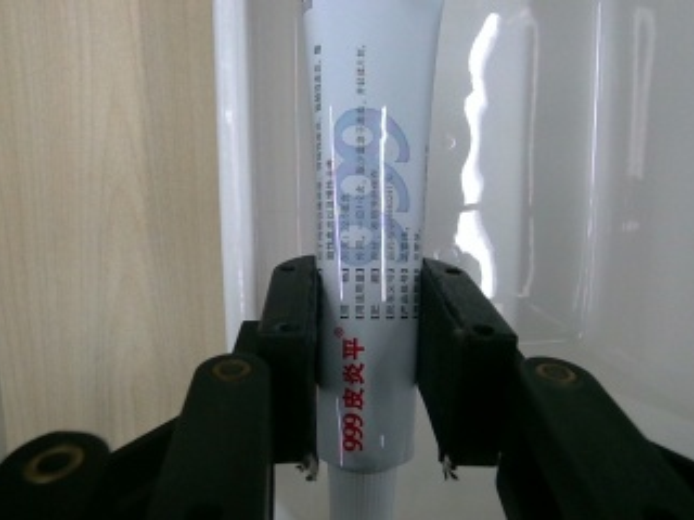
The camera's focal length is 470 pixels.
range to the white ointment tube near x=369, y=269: 9 cm.
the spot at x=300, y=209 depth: 24 cm.
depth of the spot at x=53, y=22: 21 cm.
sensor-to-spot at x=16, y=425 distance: 23 cm.
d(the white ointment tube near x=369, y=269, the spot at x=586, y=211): 20 cm.
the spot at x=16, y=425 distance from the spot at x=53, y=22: 20 cm.
